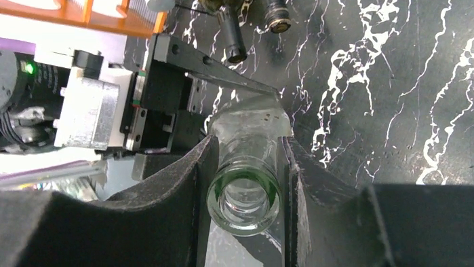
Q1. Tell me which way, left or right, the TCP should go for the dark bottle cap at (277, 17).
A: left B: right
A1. B

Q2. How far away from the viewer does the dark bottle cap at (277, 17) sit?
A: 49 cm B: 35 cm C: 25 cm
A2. B

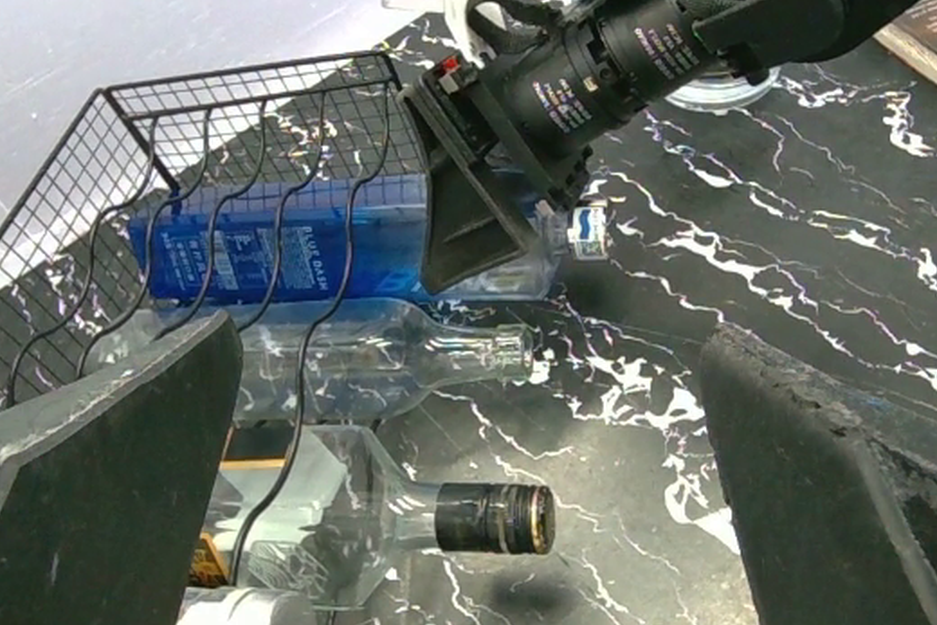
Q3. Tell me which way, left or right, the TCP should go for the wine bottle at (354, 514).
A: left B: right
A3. A

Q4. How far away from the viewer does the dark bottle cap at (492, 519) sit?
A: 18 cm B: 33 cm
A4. B

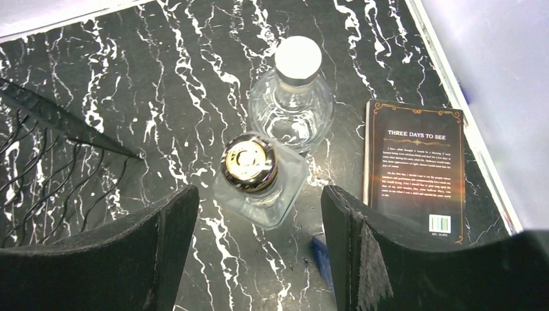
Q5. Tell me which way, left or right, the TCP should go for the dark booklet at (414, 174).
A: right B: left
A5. A

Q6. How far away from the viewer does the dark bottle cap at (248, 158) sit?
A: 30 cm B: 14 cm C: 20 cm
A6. B

